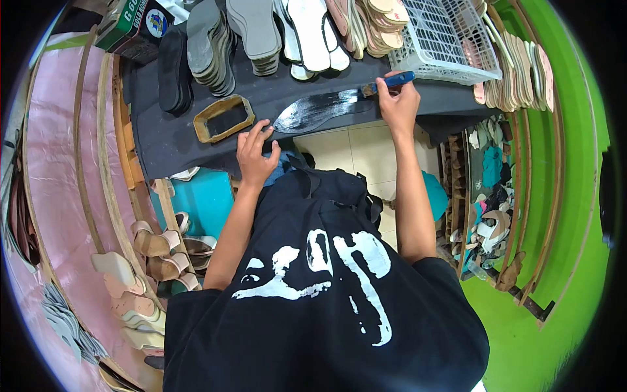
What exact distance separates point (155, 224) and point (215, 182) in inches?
18.19

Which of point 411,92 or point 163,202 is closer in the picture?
point 411,92

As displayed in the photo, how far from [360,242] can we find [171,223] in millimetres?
560

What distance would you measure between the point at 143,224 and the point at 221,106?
474 mm

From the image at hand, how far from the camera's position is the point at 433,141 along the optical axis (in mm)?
1134

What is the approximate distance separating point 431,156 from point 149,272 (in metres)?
1.764

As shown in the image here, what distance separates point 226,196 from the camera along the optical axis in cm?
75.1

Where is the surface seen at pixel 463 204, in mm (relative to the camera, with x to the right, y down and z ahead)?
(974, 44, 989)

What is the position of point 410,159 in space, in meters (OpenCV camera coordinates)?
(0.196, -0.072, 0.347)

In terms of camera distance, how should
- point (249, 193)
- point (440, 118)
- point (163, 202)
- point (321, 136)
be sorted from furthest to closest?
point (321, 136)
point (440, 118)
point (163, 202)
point (249, 193)

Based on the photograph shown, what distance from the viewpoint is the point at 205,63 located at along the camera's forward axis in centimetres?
28.3

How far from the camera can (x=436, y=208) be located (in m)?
1.083

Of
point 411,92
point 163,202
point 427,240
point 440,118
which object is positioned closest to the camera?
point 411,92

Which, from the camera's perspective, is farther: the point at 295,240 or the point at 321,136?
the point at 321,136

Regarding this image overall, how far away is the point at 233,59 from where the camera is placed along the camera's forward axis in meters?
0.399

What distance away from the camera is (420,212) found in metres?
0.347

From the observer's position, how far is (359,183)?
0.487 meters

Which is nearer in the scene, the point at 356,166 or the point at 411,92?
the point at 411,92

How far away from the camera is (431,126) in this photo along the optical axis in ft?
3.383

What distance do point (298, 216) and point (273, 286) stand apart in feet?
0.470

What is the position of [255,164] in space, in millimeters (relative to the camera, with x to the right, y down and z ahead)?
(-115, -72, 427)

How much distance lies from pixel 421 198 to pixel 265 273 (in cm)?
31.0

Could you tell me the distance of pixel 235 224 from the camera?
42.0 centimetres
